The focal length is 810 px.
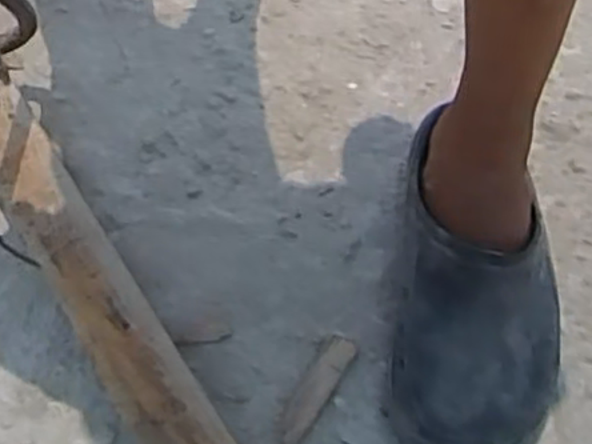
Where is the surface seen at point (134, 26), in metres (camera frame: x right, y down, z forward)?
(-0.150, -0.181, 0.742)

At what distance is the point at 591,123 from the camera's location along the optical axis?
0.679 metres

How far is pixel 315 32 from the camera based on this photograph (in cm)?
72.8

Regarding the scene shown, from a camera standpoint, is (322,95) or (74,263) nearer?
(74,263)

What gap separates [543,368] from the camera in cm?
56.4

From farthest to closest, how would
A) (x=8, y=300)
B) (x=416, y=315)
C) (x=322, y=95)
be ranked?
(x=322, y=95), (x=8, y=300), (x=416, y=315)

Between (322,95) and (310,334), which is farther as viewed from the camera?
(322,95)

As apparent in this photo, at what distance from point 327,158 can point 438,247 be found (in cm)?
15.8

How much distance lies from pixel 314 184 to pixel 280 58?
5.12 inches

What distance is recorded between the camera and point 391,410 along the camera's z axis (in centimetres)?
56.9

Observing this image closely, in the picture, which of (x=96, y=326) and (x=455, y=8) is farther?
(x=455, y=8)

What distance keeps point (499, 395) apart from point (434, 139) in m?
0.191

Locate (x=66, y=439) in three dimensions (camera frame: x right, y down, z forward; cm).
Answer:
(-16.5, 15.6, 58.3)

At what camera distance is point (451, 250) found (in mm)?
550

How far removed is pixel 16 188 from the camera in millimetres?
623

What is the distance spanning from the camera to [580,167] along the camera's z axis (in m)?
0.660

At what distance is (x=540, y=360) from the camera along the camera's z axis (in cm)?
56.3

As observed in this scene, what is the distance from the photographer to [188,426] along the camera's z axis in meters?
0.535

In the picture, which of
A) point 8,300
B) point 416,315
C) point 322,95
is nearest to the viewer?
point 416,315

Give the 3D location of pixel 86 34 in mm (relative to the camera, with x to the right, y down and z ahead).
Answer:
(-194, -173, 739)

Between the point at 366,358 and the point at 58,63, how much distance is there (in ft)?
1.253

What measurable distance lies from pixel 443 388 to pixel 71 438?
0.266 metres

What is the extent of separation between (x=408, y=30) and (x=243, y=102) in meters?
0.164
